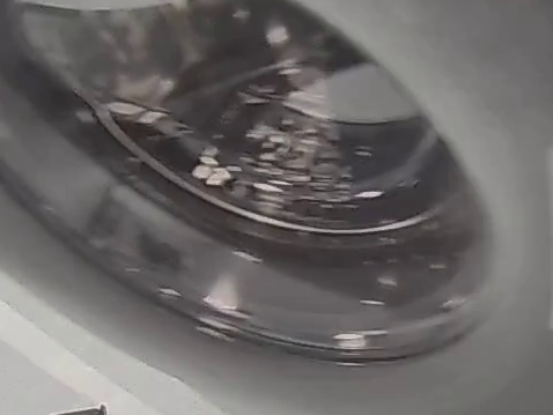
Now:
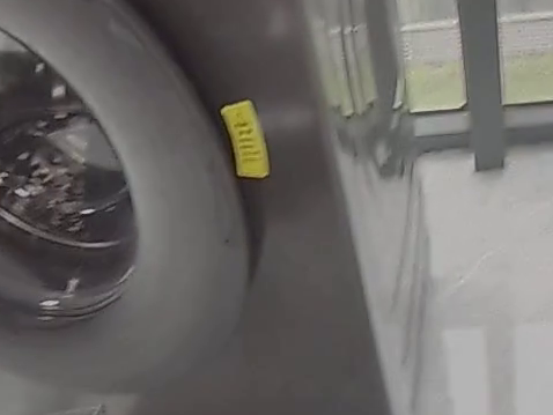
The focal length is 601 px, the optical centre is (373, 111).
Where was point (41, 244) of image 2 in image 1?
[320, 243]
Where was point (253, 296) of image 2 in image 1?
out of view
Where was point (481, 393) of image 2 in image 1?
out of view
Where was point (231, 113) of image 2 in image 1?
out of view
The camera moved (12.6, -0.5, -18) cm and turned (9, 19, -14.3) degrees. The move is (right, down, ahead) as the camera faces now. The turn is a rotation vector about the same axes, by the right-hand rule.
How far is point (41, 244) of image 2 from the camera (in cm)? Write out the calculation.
Same point in image 1: (320, 243)
Lens distortion: too large to triangulate
Depth ≈ 52.9 cm
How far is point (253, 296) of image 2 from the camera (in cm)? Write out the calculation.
Same point in image 1: out of view, so can't triangulate
Depth ≈ 44.8 cm
